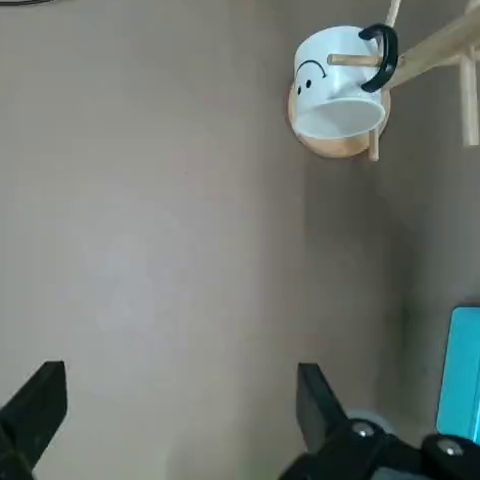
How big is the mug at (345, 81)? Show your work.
Actual size: about 11.9 cm
Edges: (344, 136), (347, 25)
Size in the image = sqrt((347 - 344)^2 + (136 - 25)^2) = 111 px
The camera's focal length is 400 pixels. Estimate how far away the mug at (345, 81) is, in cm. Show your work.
Distance from the camera = focal length * actual size / size in the image = 400 * 11.9 / 111 = 42.9 cm
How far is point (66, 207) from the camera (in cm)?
61.8
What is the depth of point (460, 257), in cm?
63.0
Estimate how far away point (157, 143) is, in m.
0.604
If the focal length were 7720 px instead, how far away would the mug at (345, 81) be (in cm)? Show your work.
Distance from the camera = focal length * actual size / size in the image = 7720 * 11.9 / 111 = 827.6 cm
